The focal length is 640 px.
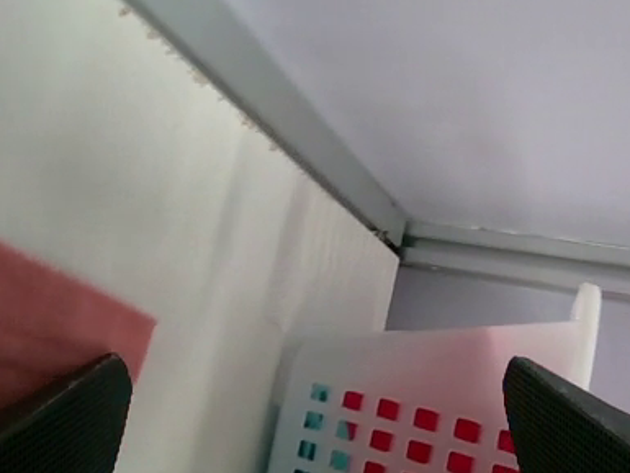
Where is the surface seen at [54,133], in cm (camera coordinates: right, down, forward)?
(-5.2, -2.1, 13.1)

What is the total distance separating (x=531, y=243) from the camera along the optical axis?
40.3cm

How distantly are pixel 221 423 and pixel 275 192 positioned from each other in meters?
0.079

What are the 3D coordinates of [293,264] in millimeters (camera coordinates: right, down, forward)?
(-8, 11, 242)

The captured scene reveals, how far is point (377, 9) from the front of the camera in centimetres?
18.4

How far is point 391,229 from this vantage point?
0.389 metres

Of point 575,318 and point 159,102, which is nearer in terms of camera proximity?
point 159,102

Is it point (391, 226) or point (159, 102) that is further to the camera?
point (391, 226)

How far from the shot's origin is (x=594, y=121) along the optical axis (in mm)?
225

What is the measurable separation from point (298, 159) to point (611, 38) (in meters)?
0.120

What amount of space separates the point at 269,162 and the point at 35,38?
0.323 ft

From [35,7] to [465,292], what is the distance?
34.4 centimetres

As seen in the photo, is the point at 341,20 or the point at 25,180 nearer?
the point at 25,180

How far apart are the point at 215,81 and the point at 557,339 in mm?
125

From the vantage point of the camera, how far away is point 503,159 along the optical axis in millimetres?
281

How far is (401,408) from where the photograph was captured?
0.667 feet

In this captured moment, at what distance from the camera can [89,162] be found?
0.462ft

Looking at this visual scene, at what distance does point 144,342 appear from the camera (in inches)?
6.47

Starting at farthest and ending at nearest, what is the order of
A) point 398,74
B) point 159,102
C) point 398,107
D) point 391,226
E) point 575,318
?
point 391,226 → point 398,107 → point 398,74 → point 575,318 → point 159,102

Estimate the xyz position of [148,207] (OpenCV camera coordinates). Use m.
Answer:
(-0.041, -0.007, 0.160)

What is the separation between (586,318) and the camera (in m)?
0.184

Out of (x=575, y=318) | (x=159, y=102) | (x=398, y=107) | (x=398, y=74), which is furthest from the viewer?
(x=398, y=107)

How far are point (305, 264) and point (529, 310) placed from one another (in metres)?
0.216
